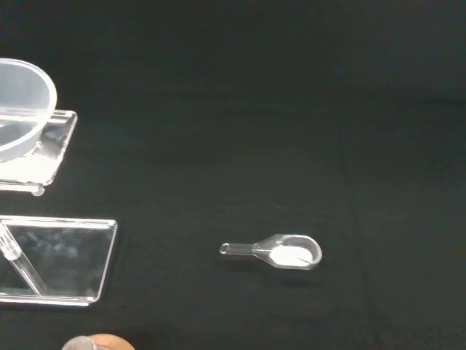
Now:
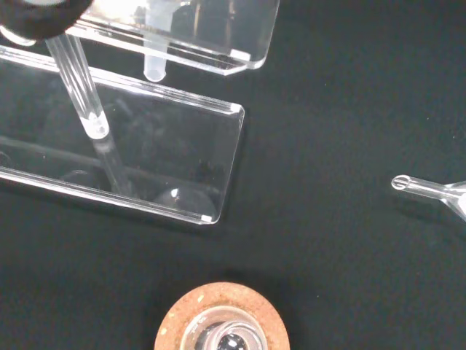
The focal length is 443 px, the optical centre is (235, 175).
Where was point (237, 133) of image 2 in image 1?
[112, 239]
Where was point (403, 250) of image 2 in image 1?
[232, 294]
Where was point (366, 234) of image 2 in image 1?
[206, 288]
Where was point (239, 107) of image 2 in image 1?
[113, 222]
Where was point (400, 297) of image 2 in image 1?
[232, 327]
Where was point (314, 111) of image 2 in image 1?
[167, 215]
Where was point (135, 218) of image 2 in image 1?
[38, 308]
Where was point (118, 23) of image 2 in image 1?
out of view
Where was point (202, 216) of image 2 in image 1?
[87, 298]
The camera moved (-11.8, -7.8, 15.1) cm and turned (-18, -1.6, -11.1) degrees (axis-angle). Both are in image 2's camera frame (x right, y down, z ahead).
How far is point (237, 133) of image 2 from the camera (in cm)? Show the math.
Same point in image 1: (112, 239)
Lens distortion: small
Without the rotation = (112, 239) rotated by (18, 1.6, 11.1) degrees = (127, 76)
Disparity in x = 127 - 237 = -110 px
Pixels from centre = 127 - 235 = -108 px
Depth = (focal length · move right - pixels from centre · move ahead) / disparity = (443 · (-11.8) - (-108) · 15.1) / (-110) = (-5227.4 - (-1630.8)) / (-110) = -3596.6 / (-110) = 32.7 cm
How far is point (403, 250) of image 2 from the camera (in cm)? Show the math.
Same point in image 1: (232, 294)
Lens distortion: small
Without the rotation = (232, 294) rotated by (18, 1.6, 11.1) degrees = (235, 151)
Disparity in x = 235 - 403 = -168 px
Pixels from centre = 235 - 235 = 0 px
Depth = (focal length · move right - pixels from centre · move ahead) / disparity = (443 · (-11.8) - 0 · 15.1) / (-168) = (-5227.4 - 0) / (-168) = -5227.4 / (-168) = 31.1 cm
